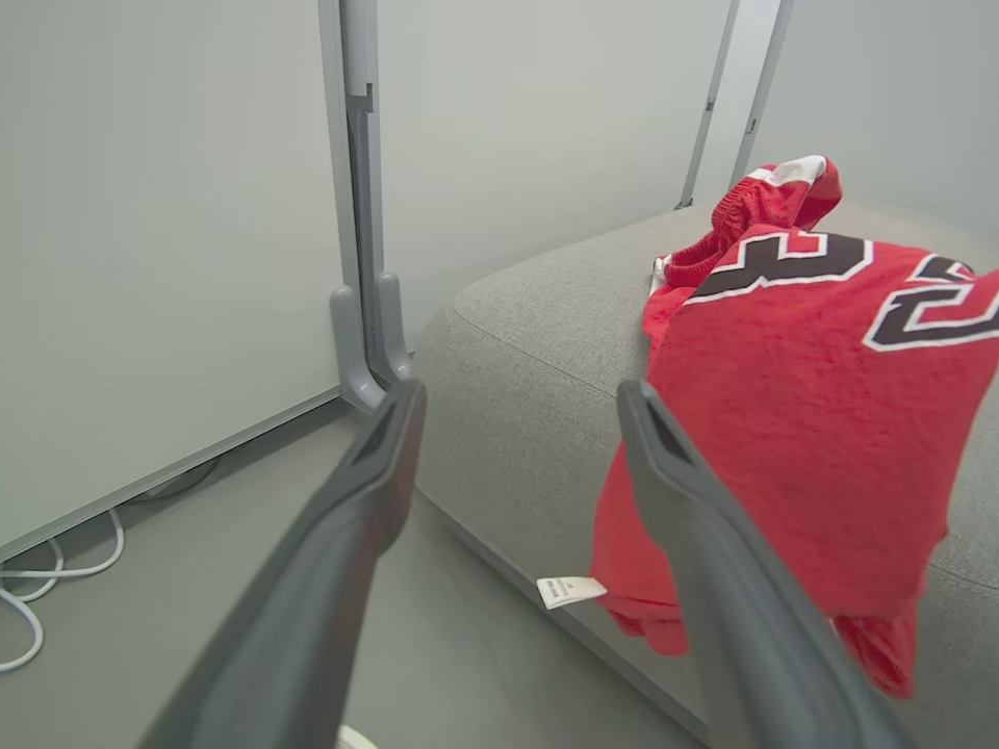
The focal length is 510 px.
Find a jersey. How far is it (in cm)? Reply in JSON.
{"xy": [826, 334], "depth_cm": 16.4}
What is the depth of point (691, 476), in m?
0.071
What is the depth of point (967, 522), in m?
0.298
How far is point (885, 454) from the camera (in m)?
0.146
